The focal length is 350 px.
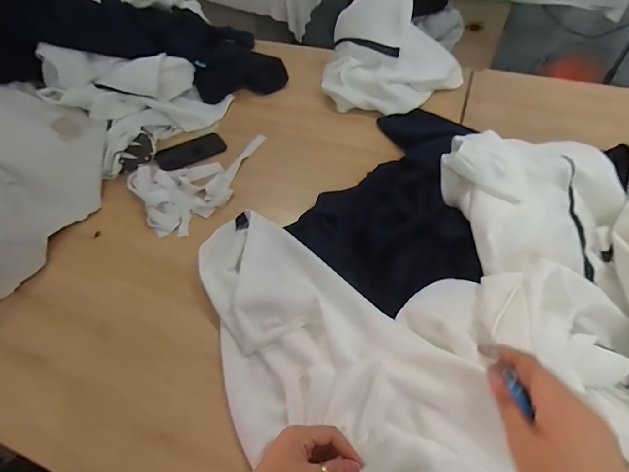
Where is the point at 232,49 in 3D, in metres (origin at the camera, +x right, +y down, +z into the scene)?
(-0.225, -0.512, 0.973)

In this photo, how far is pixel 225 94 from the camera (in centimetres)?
95.8

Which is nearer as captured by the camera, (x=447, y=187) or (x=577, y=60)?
(x=447, y=187)

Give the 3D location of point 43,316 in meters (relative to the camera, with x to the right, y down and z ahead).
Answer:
(-0.432, 0.128, 0.568)

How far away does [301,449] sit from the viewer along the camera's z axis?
1.195ft

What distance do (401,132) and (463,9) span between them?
4.389 feet

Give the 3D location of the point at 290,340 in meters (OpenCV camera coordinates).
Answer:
(-0.033, 0.147, 0.498)

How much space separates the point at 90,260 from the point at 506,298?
0.652m

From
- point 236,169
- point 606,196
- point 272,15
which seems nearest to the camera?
point 606,196

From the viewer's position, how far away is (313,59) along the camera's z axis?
3.324 ft

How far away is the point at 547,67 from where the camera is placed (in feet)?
6.873

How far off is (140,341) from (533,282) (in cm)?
56.7

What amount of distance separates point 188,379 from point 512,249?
50.2 centimetres

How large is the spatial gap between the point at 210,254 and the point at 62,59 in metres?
0.512

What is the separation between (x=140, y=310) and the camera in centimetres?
58.4

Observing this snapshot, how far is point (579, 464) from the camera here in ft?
0.684

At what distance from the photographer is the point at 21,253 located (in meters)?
0.562

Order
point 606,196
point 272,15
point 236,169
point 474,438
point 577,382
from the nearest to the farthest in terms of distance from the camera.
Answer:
point 474,438
point 577,382
point 606,196
point 236,169
point 272,15

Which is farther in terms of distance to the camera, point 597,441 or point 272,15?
point 272,15

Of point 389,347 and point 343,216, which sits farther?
point 343,216

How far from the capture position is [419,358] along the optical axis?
0.424 meters

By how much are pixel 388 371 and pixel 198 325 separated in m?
0.314

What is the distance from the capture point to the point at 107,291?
592mm
